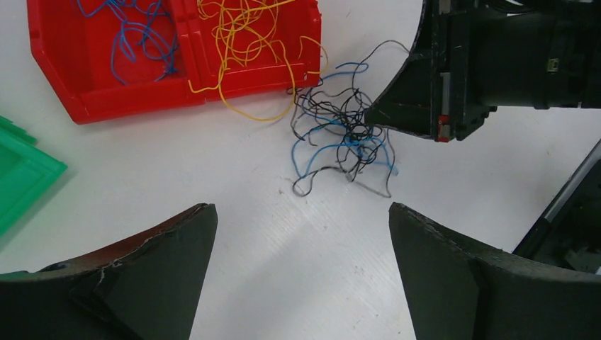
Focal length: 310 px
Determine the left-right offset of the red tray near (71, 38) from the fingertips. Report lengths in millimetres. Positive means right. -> -224
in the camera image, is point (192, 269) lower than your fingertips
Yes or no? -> yes
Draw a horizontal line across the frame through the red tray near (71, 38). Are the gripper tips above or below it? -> below
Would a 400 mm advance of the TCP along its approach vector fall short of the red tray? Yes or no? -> no
